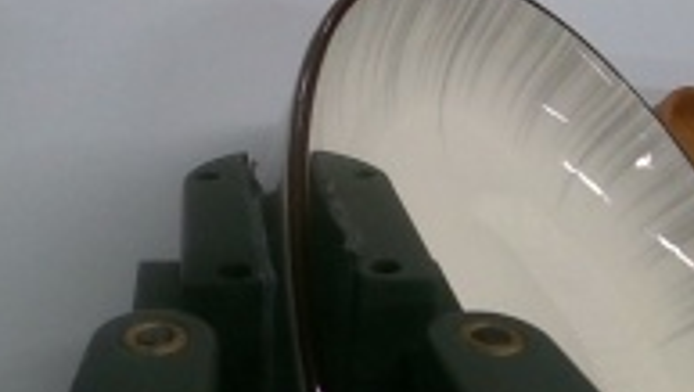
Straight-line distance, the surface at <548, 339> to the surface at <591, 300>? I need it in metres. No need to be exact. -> About 0.13 m.
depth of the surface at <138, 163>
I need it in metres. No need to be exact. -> About 0.14 m.
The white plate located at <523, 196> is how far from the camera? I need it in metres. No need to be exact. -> About 0.20 m.
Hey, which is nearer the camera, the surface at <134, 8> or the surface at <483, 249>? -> The surface at <134, 8>.
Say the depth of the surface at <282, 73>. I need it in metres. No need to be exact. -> About 0.18 m.
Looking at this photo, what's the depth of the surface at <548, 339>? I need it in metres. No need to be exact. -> About 0.08 m.
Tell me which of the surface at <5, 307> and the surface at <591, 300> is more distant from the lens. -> The surface at <591, 300>.
